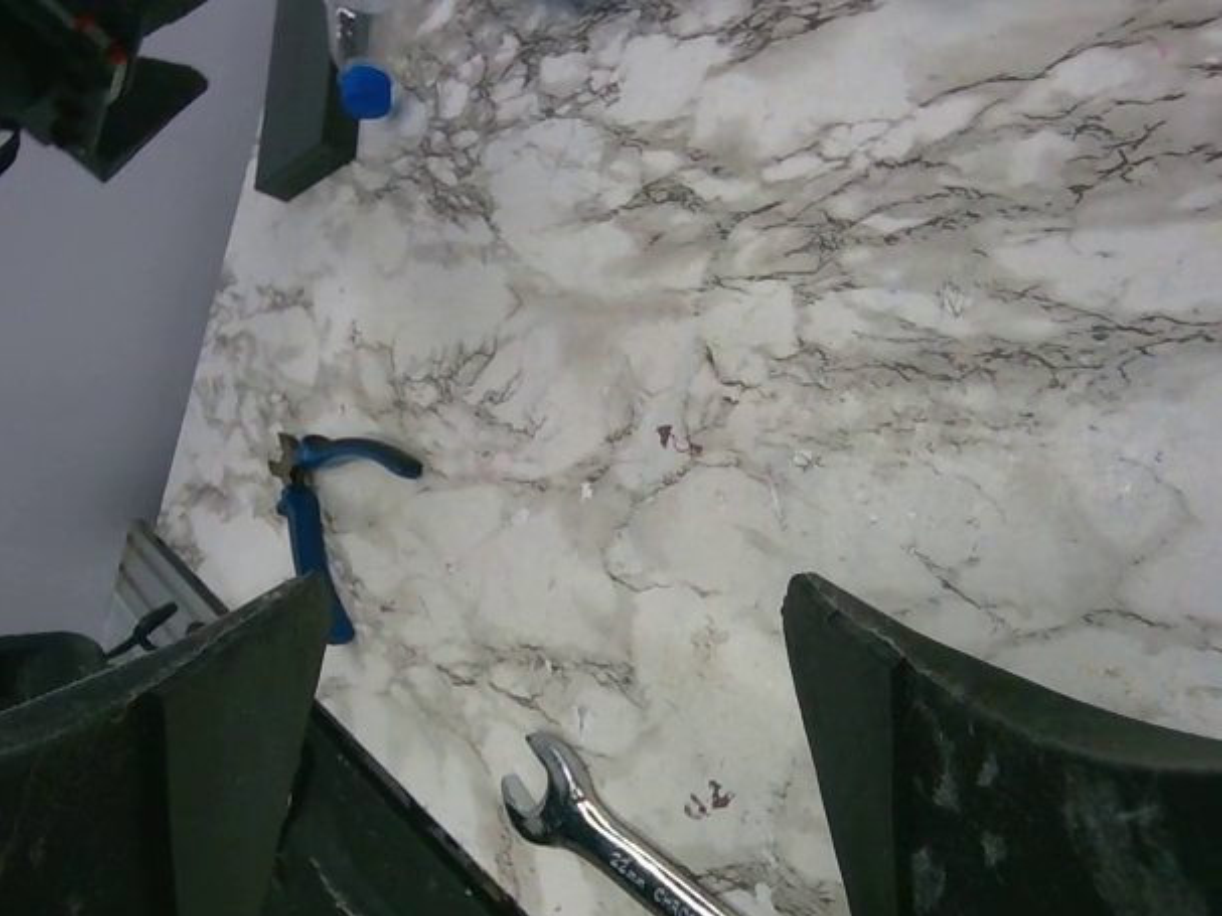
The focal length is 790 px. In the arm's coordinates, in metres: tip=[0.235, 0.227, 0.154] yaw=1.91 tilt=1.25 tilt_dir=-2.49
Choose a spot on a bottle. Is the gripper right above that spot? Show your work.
Bottle: pixel (365, 81)
Going straight down, the gripper lands at: (870, 629)
Offset right in the picture ~ -0.254 m
Offset up in the picture ~ 0.340 m
Picture right, in the arm's axes = (cos(yaw), sin(yaw)) = (cos(1.91), sin(1.91)) = (-0.333, 0.943)
Picture up, in the arm's axes = (-sin(yaw), cos(yaw)) = (-0.943, -0.333)
Move = offset right * picture right + offset up * picture up = -0.254 * (-0.333, 0.943) + 0.340 * (-0.943, -0.333) = (-0.236, -0.353) m
New position = tip + move = (0.235, 0.227) + (-0.236, -0.353) = (-0.001, -0.126) m
Distance to move = sqrt((-0.236)**2 + (-0.353)**2) = 0.425 m
Lined up (within 0.02 m)? 0.425 >= 0.02, so no
